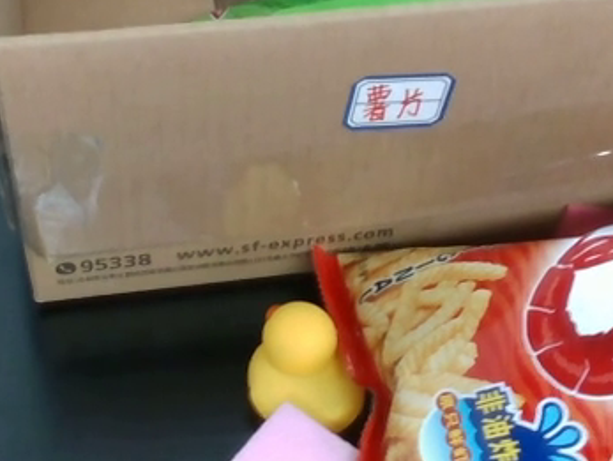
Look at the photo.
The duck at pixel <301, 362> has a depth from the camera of 16.7 inches.
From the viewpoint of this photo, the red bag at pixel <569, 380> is 14.7 inches away.
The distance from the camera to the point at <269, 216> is 17.4 inches.
